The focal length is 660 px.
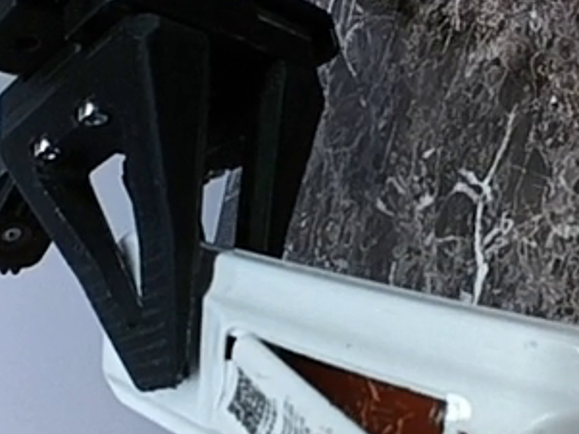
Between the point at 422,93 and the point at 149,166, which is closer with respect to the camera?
the point at 149,166

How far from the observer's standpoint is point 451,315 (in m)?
0.107

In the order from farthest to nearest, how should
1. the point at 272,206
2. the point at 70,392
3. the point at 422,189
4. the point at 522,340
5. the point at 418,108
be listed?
the point at 70,392
the point at 418,108
the point at 422,189
the point at 272,206
the point at 522,340

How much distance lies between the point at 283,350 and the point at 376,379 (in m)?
0.022

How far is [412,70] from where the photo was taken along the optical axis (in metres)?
0.428

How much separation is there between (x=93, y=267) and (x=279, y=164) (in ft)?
0.171

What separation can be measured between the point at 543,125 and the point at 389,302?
8.99 inches

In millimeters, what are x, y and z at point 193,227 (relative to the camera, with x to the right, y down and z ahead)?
(-20, 2, 138)

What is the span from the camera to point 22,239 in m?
0.220

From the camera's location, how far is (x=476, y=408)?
99 millimetres

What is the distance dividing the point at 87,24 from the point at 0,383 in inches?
20.87

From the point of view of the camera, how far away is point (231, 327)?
0.135 m

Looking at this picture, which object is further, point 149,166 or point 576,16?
point 576,16

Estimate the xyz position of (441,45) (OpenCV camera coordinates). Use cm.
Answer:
(9.7, -11.0, 40.5)

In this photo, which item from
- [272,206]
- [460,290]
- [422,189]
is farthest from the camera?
[422,189]

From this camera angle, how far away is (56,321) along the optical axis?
60.8cm

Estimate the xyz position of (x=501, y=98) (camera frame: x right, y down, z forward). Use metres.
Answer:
(0.114, -0.064, 0.340)

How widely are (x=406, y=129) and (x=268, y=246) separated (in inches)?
10.73

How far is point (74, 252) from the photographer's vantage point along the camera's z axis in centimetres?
15.6

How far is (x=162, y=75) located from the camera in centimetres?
13.2

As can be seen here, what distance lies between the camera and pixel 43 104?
0.151 m

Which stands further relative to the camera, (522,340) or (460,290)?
(460,290)
